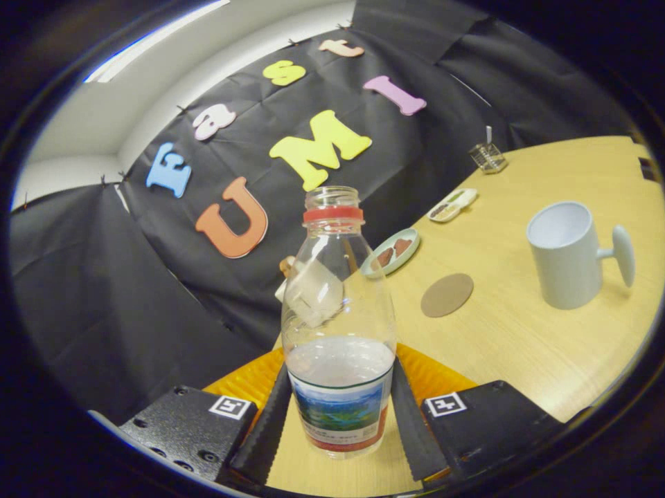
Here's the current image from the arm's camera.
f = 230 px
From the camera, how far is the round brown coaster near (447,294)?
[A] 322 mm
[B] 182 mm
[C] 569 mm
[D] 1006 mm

A

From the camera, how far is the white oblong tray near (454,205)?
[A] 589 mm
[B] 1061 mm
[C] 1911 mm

A

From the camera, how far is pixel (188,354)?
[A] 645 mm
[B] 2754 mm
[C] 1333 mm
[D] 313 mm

A

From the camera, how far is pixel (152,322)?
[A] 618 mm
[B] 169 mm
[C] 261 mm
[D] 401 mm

A

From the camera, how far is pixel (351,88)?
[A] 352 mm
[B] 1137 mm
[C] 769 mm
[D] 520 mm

C

